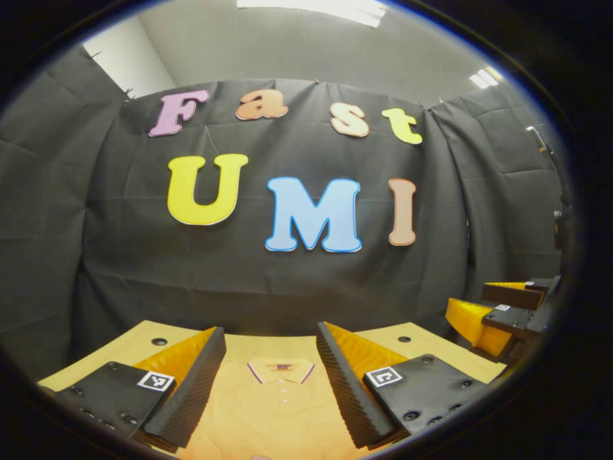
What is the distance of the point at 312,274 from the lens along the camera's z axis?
2.563 feet

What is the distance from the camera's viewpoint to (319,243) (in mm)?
799

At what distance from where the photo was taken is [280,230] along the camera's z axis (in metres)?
0.770

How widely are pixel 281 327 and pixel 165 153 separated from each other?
3.357 ft

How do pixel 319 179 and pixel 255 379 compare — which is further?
pixel 319 179

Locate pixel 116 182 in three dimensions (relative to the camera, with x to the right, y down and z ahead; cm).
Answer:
(-89.2, -28.1, 63.9)

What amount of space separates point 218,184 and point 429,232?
101.9 centimetres

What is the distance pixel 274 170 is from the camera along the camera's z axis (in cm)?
79.9

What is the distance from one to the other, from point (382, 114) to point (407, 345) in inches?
50.29

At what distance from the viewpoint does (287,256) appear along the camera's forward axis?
775mm

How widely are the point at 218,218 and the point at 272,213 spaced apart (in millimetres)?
215

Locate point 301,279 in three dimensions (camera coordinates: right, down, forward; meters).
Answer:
(-0.017, 0.218, 0.774)

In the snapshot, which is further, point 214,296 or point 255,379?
point 214,296

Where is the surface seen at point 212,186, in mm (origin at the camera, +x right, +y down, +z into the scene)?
(-374, -205, 751)

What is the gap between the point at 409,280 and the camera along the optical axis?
85.8cm

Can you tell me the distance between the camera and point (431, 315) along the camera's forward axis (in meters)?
0.841

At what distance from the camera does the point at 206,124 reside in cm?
76.5

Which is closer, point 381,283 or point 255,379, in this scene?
point 255,379

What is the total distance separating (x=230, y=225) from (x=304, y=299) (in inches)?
17.34

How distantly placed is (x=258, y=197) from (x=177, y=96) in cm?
90.0

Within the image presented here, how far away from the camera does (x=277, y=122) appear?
2.706 feet
